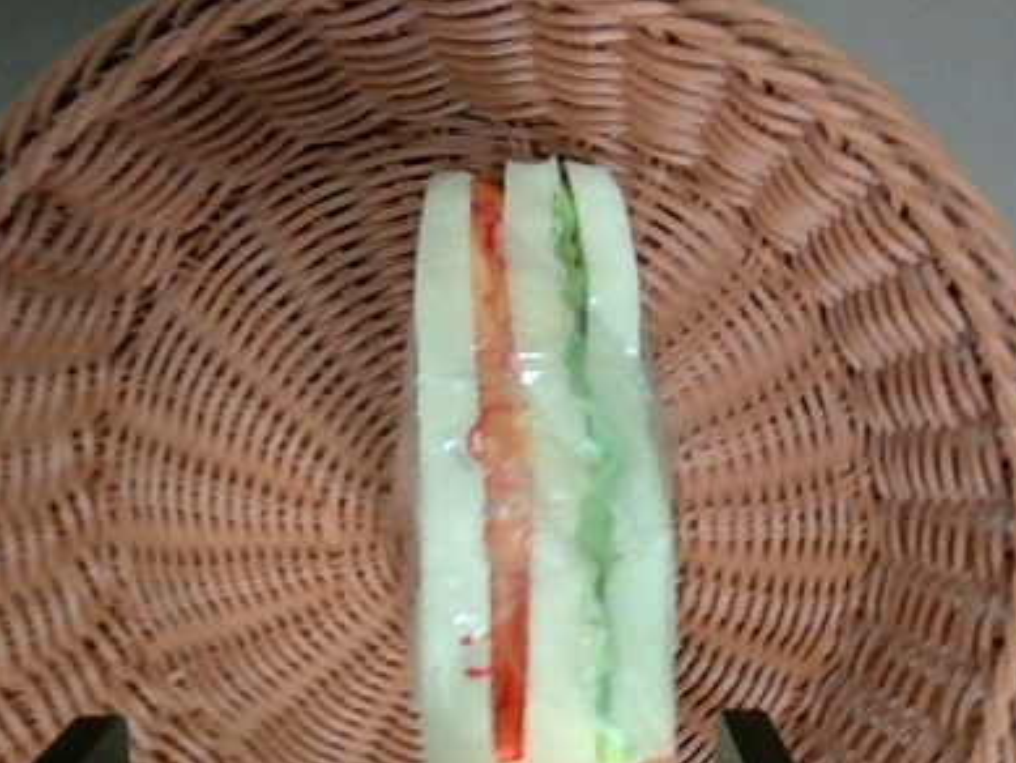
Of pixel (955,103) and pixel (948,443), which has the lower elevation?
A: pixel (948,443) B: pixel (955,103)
B
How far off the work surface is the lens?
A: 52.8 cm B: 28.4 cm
B
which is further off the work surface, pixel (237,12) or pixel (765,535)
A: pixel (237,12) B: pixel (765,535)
A
